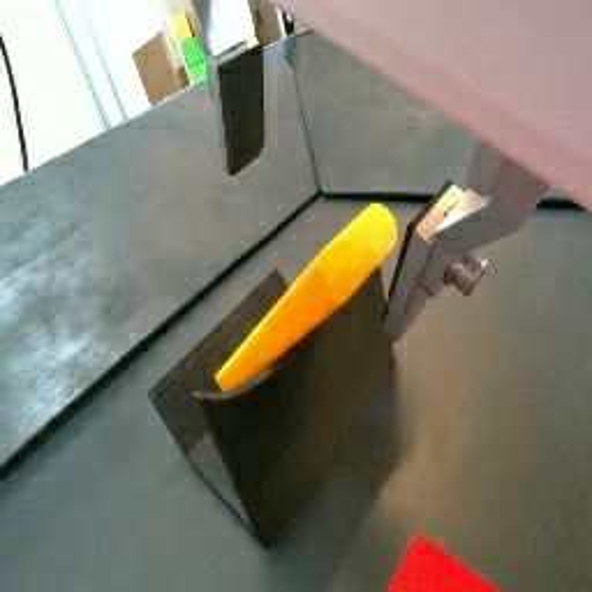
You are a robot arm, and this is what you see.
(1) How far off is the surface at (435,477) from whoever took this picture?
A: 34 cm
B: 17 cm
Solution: B
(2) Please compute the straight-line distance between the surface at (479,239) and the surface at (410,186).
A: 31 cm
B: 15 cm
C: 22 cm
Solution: A
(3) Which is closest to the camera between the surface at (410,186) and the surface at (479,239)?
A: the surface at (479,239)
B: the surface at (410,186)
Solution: A
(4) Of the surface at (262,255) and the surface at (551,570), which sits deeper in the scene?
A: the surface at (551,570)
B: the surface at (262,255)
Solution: B
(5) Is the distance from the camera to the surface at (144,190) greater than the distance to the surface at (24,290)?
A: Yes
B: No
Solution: A
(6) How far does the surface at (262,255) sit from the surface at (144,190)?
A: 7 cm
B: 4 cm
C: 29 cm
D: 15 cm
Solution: D
